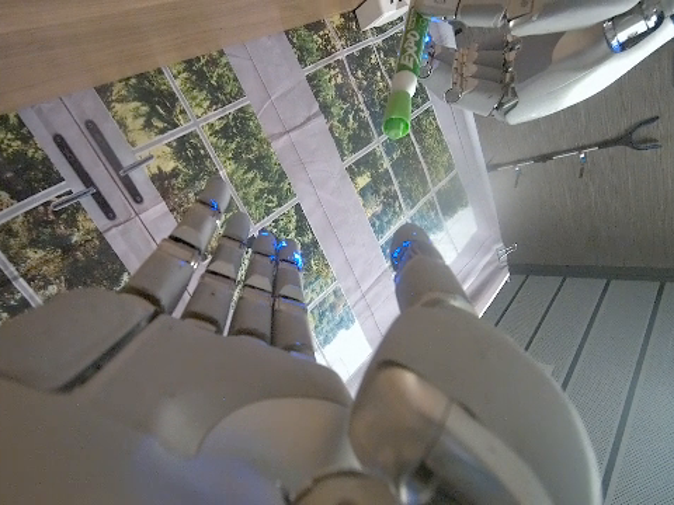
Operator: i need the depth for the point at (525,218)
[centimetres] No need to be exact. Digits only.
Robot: 204
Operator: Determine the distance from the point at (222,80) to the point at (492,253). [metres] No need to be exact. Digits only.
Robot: 0.94
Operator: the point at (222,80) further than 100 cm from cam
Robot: nope
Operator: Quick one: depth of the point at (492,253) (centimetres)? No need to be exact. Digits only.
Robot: 111
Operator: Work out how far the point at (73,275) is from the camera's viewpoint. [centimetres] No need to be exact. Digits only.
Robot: 41
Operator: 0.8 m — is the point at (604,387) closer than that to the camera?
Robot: nope
